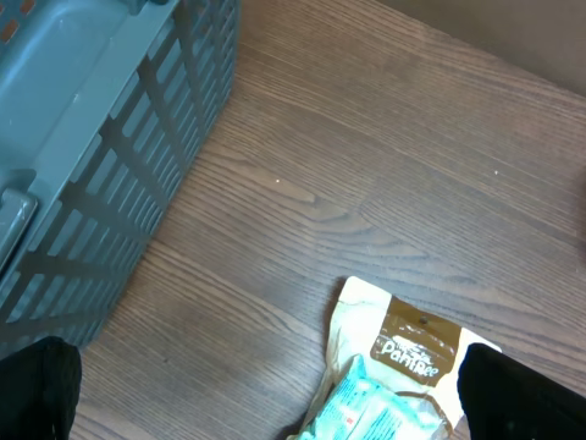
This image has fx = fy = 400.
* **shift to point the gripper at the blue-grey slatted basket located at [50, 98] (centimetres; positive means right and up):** -22.9, +0.4
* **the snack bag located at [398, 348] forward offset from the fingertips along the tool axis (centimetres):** 19.5
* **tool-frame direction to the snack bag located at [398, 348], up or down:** down
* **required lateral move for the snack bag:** right
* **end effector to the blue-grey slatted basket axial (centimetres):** 36.3
